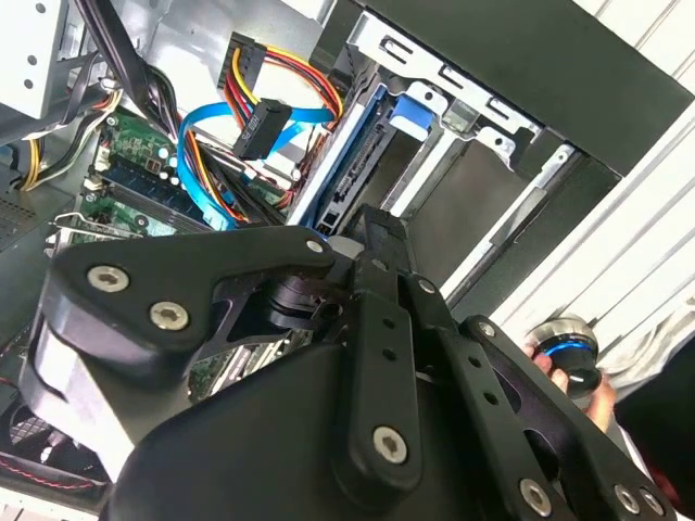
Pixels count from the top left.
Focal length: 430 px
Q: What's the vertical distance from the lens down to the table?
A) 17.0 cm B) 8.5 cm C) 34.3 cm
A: C) 34.3 cm
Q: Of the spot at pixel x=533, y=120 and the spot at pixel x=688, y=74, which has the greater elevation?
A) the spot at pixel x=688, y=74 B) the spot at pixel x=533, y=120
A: B) the spot at pixel x=533, y=120
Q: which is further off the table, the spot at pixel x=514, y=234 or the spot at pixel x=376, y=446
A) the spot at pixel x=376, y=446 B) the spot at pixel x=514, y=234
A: A) the spot at pixel x=376, y=446
